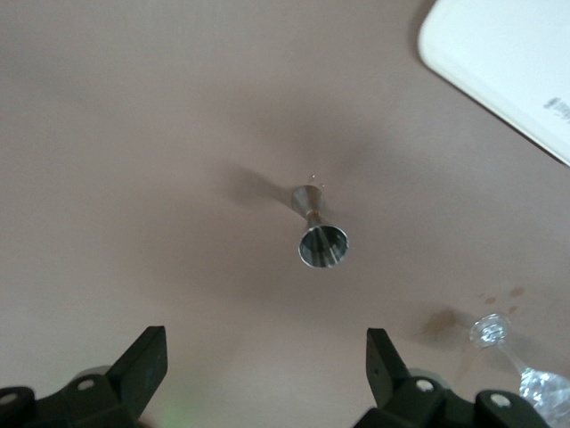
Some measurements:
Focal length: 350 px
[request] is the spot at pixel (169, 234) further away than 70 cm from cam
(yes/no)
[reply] No.
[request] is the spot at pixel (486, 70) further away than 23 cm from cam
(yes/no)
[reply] Yes.
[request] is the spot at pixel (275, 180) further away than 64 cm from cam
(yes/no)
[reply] No.
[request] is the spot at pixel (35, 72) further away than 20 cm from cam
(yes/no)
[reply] Yes.
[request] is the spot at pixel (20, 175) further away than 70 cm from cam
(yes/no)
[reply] No.
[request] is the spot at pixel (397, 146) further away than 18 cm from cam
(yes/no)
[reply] Yes.
